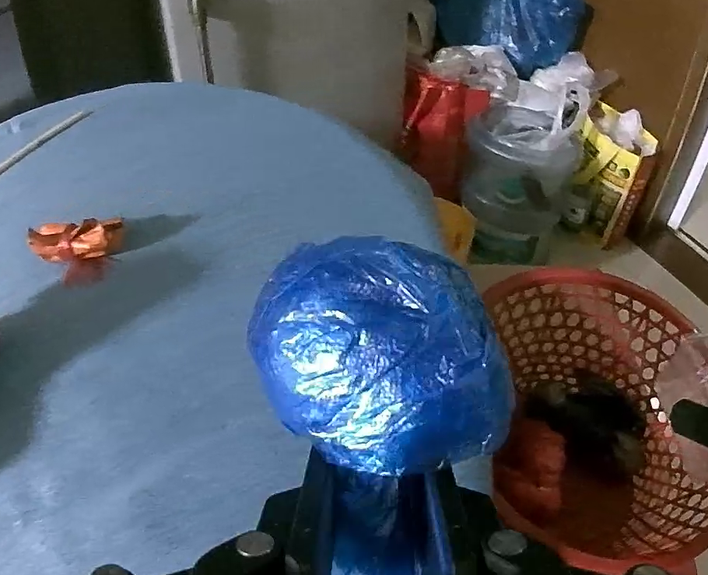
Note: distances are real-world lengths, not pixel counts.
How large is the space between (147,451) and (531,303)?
297 millimetres

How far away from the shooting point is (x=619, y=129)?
42.89 inches

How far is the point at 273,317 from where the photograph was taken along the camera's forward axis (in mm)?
114

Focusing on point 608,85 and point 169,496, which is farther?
point 608,85

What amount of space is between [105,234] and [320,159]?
0.179 meters

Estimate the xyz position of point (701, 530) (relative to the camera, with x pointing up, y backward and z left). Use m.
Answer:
(-0.147, -0.212, -0.218)

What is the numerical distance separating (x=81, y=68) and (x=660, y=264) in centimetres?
174.7

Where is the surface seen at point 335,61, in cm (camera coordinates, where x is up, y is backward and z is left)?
(46.9, -91.2, 4.1)

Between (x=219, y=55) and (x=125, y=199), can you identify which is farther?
(x=219, y=55)

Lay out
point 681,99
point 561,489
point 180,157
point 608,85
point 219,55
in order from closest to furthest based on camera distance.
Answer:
1. point 561,489
2. point 180,157
3. point 219,55
4. point 681,99
5. point 608,85

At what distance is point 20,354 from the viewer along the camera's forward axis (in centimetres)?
24.7

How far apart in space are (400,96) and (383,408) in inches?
42.74

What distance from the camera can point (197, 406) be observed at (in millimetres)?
223

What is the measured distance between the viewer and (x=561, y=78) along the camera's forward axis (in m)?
1.102

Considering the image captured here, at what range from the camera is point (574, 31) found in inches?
42.31

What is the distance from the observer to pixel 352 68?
3.106 feet

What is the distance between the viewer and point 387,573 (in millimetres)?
100

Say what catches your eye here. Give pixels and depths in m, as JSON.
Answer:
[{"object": "basket", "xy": [606, 327], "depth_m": 0.373}, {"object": "crumpled blue plastic bag", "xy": [380, 360], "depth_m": 0.103}, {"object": "orange wrapper", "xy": [77, 240], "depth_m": 0.286}, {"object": "blue table", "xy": [77, 419], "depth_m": 0.216}]
